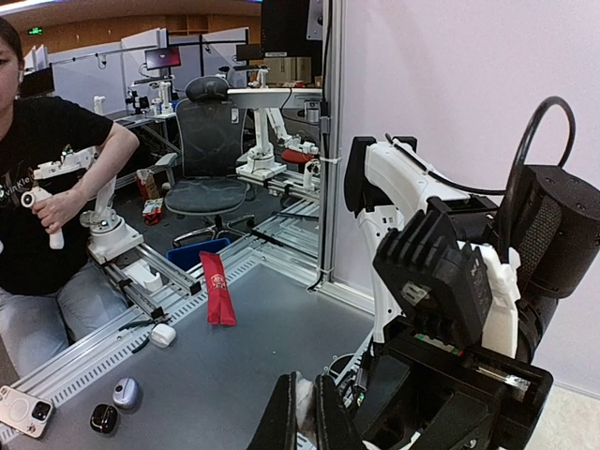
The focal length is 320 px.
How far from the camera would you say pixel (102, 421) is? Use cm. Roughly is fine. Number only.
38

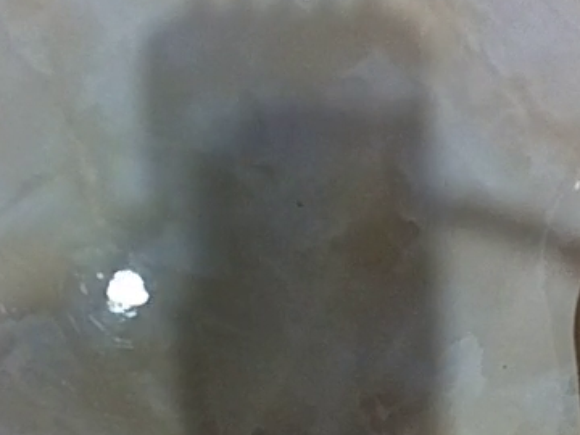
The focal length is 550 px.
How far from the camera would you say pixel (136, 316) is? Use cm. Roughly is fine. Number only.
8

